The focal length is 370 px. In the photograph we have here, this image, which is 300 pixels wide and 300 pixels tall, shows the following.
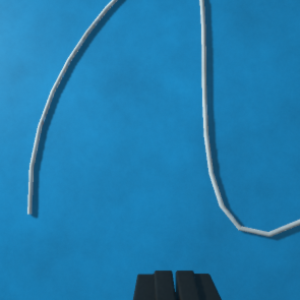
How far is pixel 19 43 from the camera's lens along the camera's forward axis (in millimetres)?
385

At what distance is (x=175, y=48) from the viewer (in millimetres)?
360

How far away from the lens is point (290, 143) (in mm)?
335

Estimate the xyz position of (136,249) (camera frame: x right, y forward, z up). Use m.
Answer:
(-0.012, 0.346, -0.093)

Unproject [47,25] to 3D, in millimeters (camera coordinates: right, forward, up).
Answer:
(-107, 382, 130)

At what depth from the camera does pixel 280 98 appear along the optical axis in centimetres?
34.0

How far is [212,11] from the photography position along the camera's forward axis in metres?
0.358

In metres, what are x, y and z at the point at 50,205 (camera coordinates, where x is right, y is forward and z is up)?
(-0.098, 0.362, -0.055)

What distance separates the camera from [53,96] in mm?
371

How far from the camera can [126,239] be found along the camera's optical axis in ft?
1.142

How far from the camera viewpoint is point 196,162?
13.61 inches

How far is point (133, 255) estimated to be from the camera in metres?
0.346
